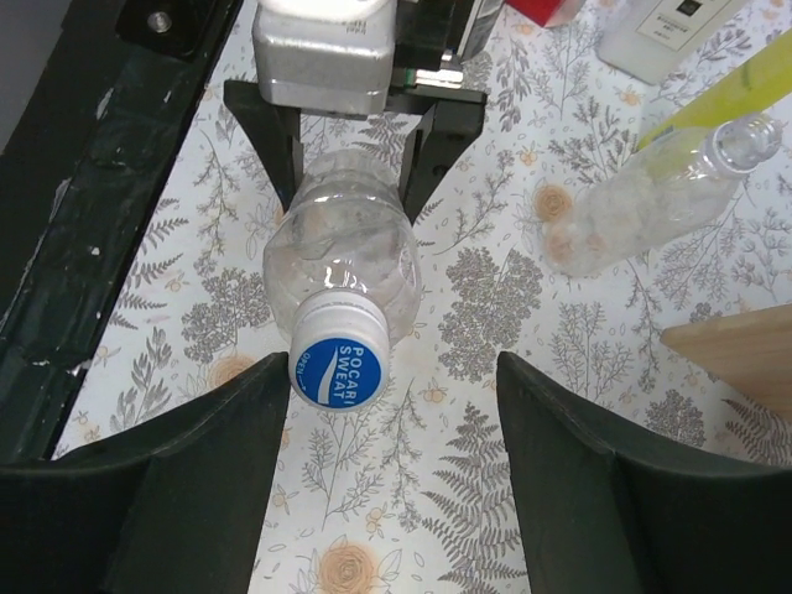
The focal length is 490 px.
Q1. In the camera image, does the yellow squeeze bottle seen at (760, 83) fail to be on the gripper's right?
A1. no

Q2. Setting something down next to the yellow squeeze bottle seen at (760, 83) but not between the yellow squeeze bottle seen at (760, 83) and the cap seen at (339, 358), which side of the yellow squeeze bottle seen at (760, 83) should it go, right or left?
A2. right

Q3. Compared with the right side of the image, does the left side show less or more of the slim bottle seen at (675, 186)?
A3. less

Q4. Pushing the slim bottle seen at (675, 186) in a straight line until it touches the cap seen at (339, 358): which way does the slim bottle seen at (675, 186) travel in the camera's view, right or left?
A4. left

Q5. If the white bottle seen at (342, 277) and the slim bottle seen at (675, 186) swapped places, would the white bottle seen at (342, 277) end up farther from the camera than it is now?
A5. yes

